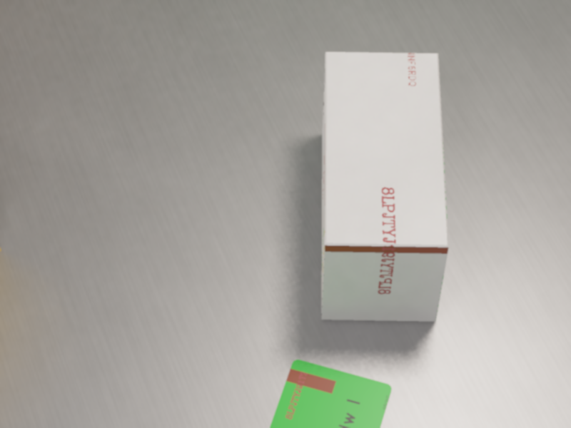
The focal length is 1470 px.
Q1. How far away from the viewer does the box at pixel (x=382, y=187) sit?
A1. 29.4 inches

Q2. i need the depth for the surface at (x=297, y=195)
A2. 32.9 inches

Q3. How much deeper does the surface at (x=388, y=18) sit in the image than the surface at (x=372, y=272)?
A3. 6.4 inches

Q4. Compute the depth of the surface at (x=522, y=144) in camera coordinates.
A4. 33.7 inches

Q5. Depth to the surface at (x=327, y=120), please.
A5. 30.4 inches

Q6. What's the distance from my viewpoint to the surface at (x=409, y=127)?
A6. 30.3 inches

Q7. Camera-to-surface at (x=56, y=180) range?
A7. 33.1 inches

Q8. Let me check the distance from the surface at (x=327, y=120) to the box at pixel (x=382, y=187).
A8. 2.0 inches

